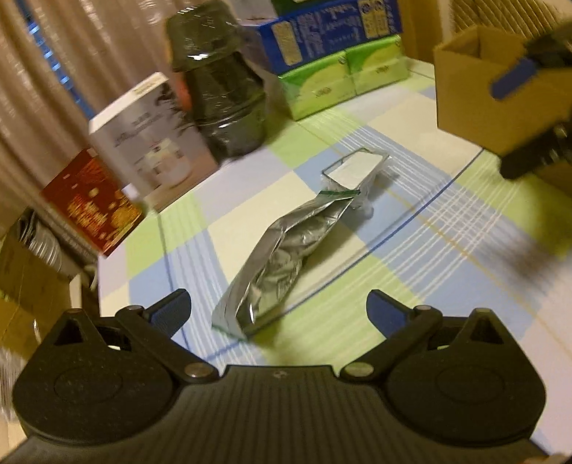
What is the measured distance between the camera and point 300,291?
26.7cm

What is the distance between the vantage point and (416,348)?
0.071 meters

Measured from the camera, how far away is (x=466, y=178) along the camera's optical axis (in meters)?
0.280

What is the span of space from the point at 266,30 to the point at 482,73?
306 millimetres

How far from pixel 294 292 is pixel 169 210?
26.4 cm

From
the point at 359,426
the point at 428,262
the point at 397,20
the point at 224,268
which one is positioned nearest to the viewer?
the point at 359,426

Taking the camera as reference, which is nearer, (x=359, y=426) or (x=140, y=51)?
(x=359, y=426)

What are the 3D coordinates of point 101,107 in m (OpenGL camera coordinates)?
(-0.858, 0.577, -0.963)

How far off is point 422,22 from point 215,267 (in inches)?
39.28

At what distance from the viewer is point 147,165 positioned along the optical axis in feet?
1.199

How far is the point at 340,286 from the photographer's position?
10.14 inches

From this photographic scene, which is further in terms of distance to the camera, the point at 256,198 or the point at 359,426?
the point at 256,198

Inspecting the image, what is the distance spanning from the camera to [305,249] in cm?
25.9

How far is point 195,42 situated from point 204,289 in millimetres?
318

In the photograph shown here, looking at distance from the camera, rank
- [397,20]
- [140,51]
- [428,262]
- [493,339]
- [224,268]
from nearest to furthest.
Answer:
[493,339]
[428,262]
[224,268]
[397,20]
[140,51]

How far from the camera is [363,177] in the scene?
0.933 ft

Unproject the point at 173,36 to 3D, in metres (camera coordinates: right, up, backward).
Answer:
(-0.152, 0.267, -0.279)

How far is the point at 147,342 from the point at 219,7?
1.331ft

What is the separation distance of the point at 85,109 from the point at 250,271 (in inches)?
49.65

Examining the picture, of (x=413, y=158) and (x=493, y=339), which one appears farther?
(x=413, y=158)

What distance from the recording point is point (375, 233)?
0.917 ft

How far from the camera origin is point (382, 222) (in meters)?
0.285

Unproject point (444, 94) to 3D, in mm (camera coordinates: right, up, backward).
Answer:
(215, 183, -288)
